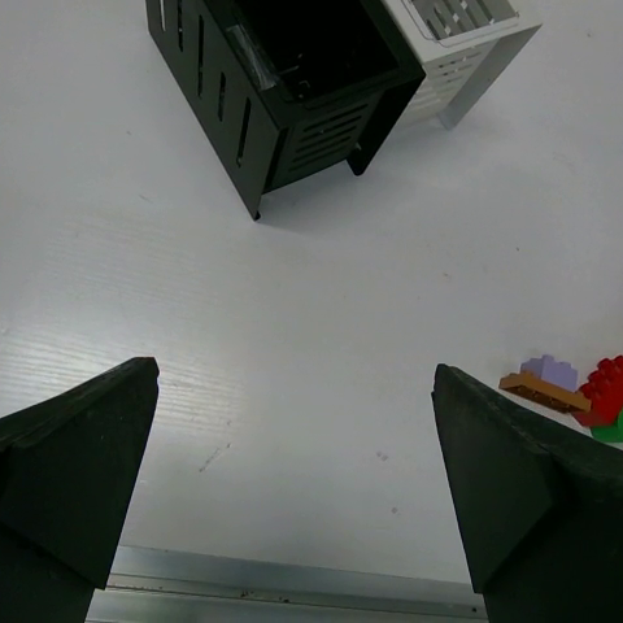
**Is more or less of the pale purple brick at pixel (x=550, y=370) found on the photo's right half than on its left half?**
More

**Do you disagree or agree: the gripper isn't to the left of the pale purple brick at pixel (x=550, y=370) in the wrist camera image.**
Disagree

